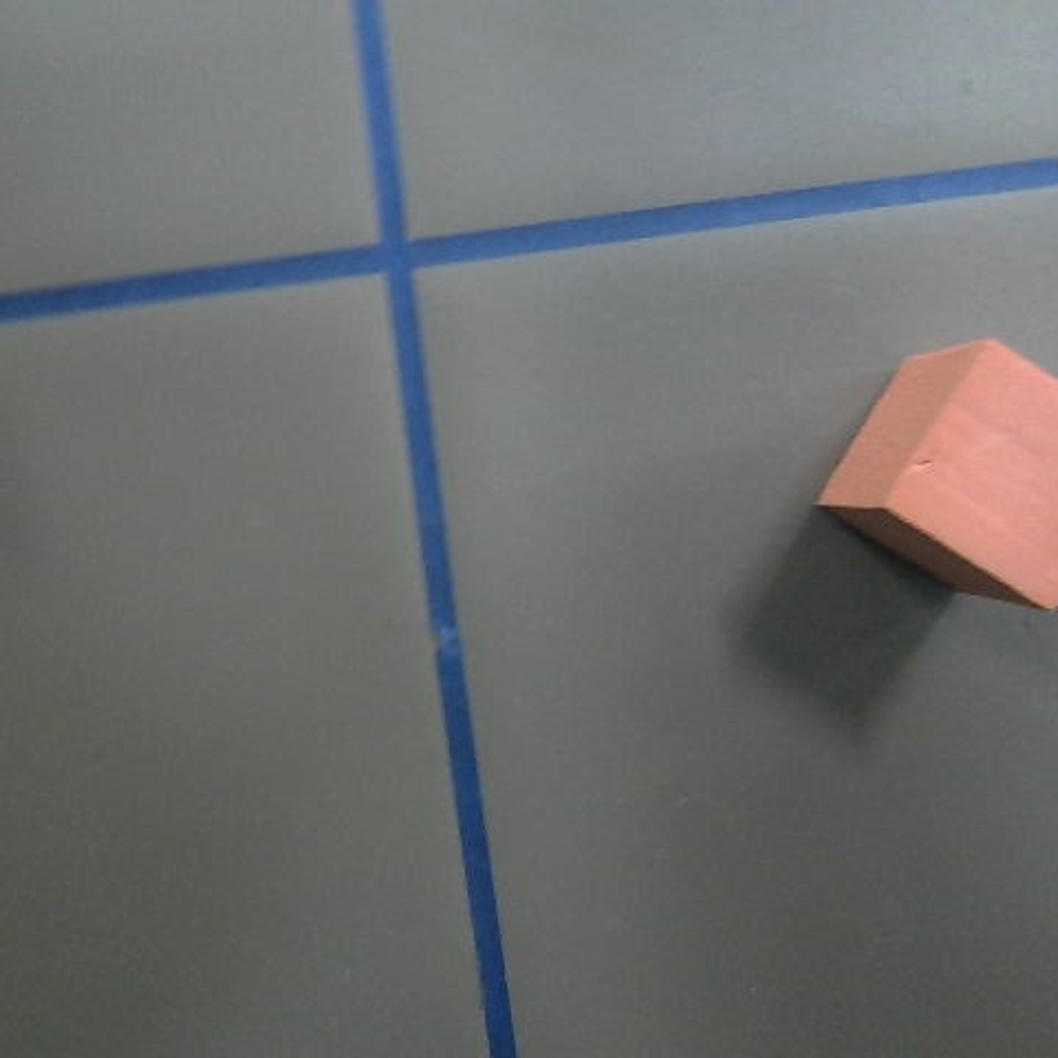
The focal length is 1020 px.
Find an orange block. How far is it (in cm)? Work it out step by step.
Location: (986, 472)
Edges: (927, 569), (1048, 374)
Size in the image = √((1048 − 927)² + (569 − 374)²) = 229 px
True size ≈ 7.2 cm
Distance from the camera = focal length × true size ÷ size in the image = 1020 × 7.2 ÷ 229 = 32.1 cm
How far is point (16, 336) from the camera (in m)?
0.354
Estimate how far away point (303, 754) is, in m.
0.363
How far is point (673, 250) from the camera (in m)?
0.358
